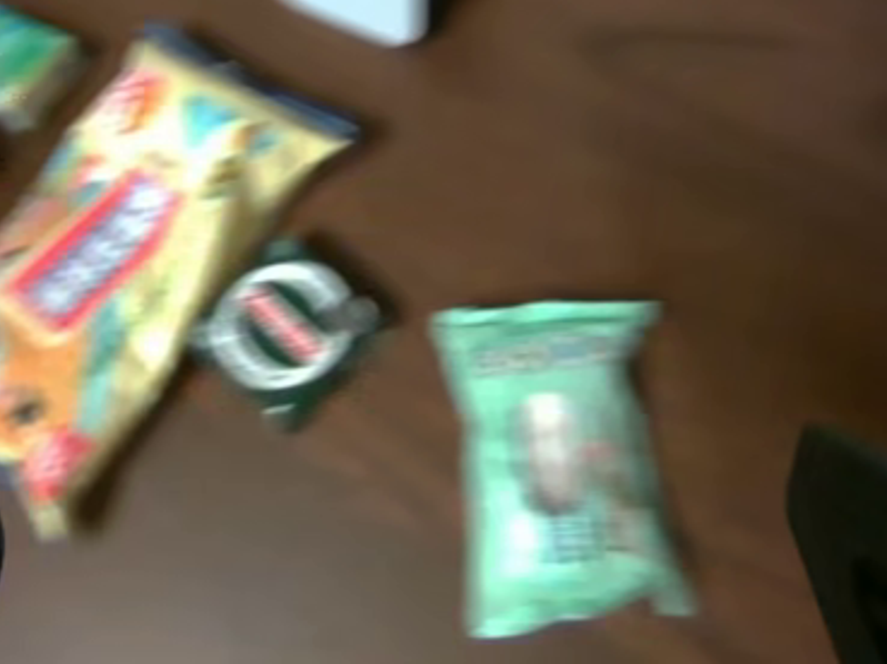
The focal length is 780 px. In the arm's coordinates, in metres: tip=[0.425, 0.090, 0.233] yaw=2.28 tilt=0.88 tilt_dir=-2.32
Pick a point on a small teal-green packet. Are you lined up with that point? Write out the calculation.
Small teal-green packet: at (570, 556)
Going straight down, the gripper lands at: (455, 572)
Error right in the image ≈ 0.043 m
Error up in the image ≈ 0.004 m
Image right, in the arm's axes = (cos(yaw), sin(yaw)) = (cos(2.28), sin(2.28)) = (-0.651, 0.759)
Image up, in the arm's axes = (-sin(yaw), cos(yaw)) = (-0.759, -0.651)
Move = error right × image right + error up × image up = 0.043 × (-0.651, 0.759) + 0.004 × (-0.759, -0.651) = (-0.031, 0.030) m
Goal = tip + move = (0.425, 0.090) + (-0.031, 0.030) = (0.394, 0.120) m
Length of the move = √((-0.031)² + 0.030²) = 0.043 m
Lined up (within 0.02 m)? 0.043 ≥ 0.02, so no
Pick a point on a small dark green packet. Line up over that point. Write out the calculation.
Small dark green packet: at (287, 328)
Going straight down, the gripper lands at: (455, 572)
Error right in the image ≈ -0.066 m
Error up in the image ≈ 0.095 m
Image right, in the arm's axes = (cos(yaw), sin(yaw)) = (cos(2.28), sin(2.28)) = (-0.651, 0.759)
Image up, in the arm's axes = (-sin(yaw), cos(yaw)) = (-0.759, -0.651)
Move = error right × image right + error up × image up = -0.066 × (-0.651, 0.759) + 0.095 × (-0.759, -0.651) = (-0.029, -0.112) m
Goal = tip + move = (0.425, 0.090) + (-0.029, -0.112) = (0.396, -0.022) m
Length of the move = √((-0.029)² + (-0.112)²) = 0.116 m
Already lined up (within 0.02 m)? 0.116 ≥ 0.02, so no
